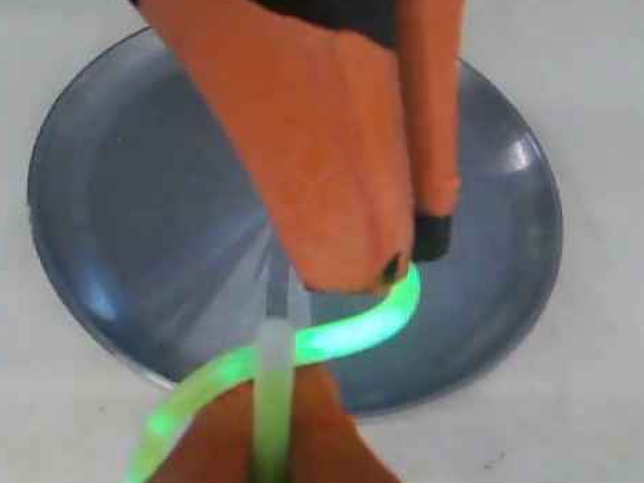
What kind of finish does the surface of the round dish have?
Smooth and shiny
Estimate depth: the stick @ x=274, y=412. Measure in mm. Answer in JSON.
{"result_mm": 92}
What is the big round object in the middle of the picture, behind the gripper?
It is a grey plate.
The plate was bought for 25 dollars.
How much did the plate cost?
The plate cost 25 dollars.
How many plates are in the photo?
One plate
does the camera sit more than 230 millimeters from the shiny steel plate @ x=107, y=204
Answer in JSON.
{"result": true}
